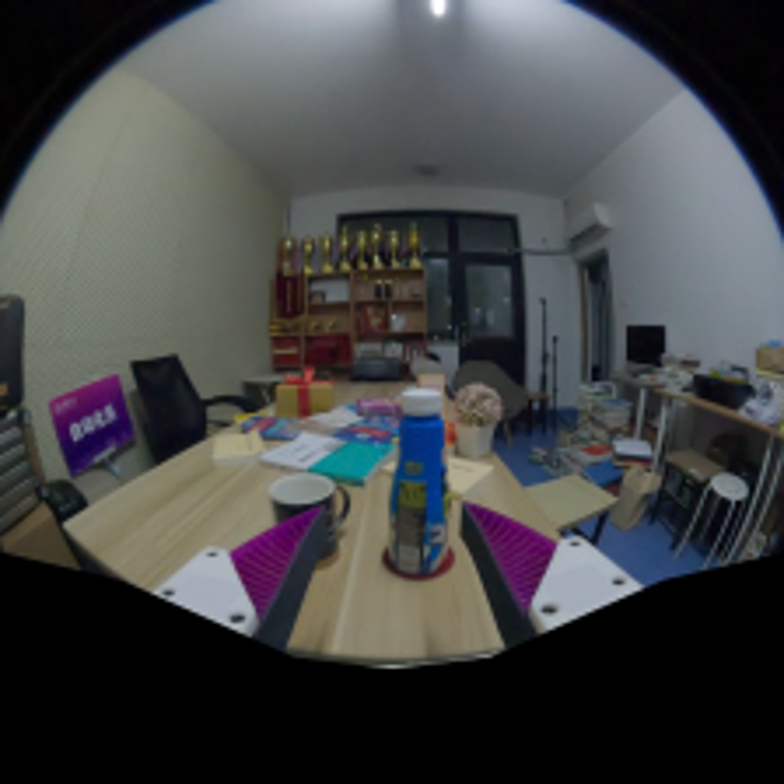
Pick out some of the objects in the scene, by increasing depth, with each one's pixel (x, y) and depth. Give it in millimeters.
black mug: [302, 491]; 345 mm
teal book: [355, 463]; 622 mm
potted flower: [477, 407]; 636 mm
gold gift box: [320, 393]; 1045 mm
black office chair: [173, 414]; 1390 mm
black monitor: [645, 344]; 1980 mm
gold trophy: [288, 250]; 3351 mm
wooden bookshelf: [341, 313]; 3496 mm

